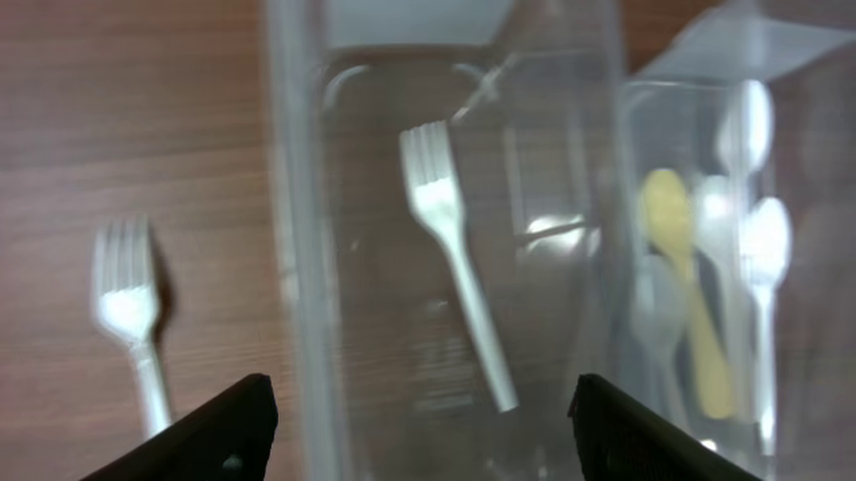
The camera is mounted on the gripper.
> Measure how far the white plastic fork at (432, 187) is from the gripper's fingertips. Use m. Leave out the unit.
0.171
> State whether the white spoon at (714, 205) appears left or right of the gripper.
right
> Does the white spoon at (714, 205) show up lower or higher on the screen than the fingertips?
higher
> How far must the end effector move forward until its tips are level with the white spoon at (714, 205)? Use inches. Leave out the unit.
7.2
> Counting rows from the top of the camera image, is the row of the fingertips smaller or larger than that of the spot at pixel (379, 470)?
smaller
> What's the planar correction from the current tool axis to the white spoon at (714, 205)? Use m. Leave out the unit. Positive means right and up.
[0.180, -0.026]
